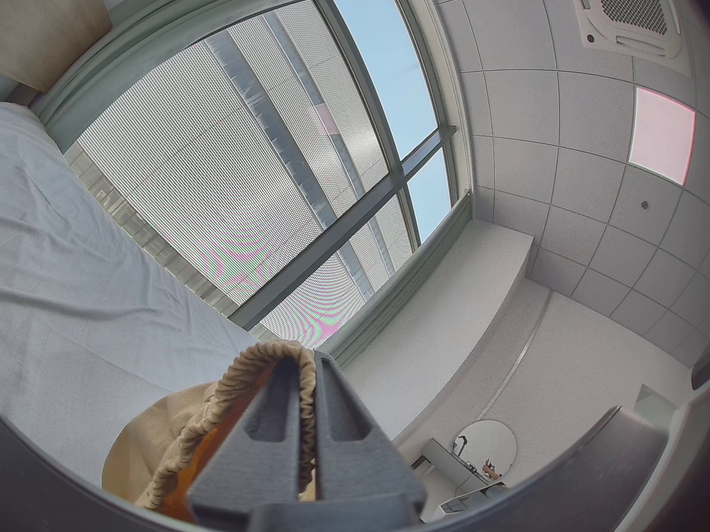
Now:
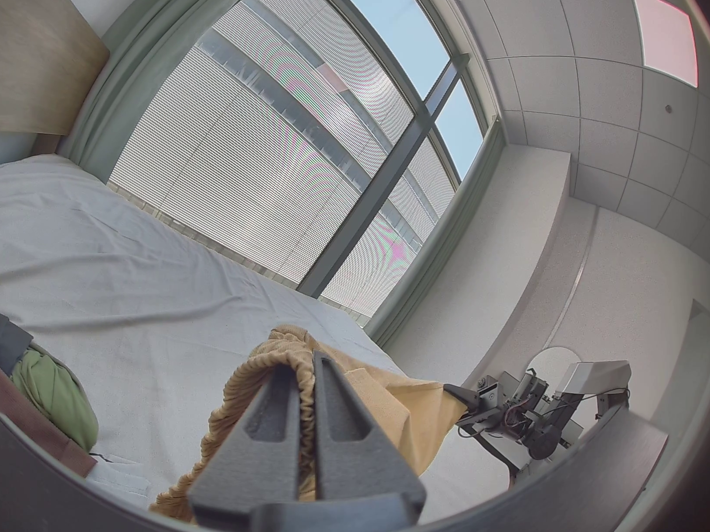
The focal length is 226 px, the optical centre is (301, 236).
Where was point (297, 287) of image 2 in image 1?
[231, 315]
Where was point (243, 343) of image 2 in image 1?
[136, 359]
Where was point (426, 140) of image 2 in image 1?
[395, 197]
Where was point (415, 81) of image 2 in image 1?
[396, 141]
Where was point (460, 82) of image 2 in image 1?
[441, 151]
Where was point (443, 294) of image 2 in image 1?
[381, 351]
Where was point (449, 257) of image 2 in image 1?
[394, 316]
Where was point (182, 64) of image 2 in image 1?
[176, 59]
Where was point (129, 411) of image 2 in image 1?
out of view
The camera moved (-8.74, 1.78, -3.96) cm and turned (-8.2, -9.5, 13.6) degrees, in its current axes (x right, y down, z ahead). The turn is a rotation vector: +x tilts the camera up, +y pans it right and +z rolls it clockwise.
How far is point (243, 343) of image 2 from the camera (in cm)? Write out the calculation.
Match in image 1: (136, 359)
Lens distortion: too large to triangulate
Estimated depth ≈ 55.1 cm
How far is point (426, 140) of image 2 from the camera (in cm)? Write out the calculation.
Match in image 1: (395, 197)
Lens distortion: too large to triangulate
Estimated depth ≈ 163.4 cm
